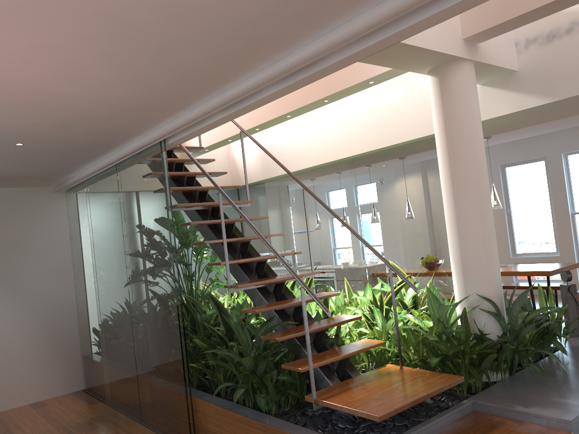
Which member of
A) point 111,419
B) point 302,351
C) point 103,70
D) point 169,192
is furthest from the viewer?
point 111,419

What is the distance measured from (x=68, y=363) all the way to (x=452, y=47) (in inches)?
201

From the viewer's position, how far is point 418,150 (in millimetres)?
4900

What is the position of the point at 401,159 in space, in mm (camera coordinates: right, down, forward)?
(1129, -586, 5070)

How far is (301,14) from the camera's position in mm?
1970

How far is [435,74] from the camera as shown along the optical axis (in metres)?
3.59

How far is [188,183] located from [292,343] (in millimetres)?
2079

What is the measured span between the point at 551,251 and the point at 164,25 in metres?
8.35

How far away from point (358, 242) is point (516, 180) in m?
4.75

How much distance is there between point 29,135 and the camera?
336cm

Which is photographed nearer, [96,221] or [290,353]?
[290,353]

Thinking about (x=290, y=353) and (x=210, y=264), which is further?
(x=210, y=264)

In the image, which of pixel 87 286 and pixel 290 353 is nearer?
pixel 290 353

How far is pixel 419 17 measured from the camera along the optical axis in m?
1.97

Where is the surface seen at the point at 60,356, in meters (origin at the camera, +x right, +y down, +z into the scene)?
(-2.57, 1.57, 5.63)

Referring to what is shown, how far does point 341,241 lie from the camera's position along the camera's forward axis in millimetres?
5811

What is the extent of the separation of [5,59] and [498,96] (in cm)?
353

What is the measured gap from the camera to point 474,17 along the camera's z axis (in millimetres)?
3394

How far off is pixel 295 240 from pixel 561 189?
4819 mm

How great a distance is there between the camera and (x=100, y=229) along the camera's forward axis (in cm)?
485

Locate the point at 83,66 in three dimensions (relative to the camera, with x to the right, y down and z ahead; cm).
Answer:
(-92, -68, 225)

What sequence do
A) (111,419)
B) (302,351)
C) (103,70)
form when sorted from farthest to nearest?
(111,419) → (302,351) → (103,70)

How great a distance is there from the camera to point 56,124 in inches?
124
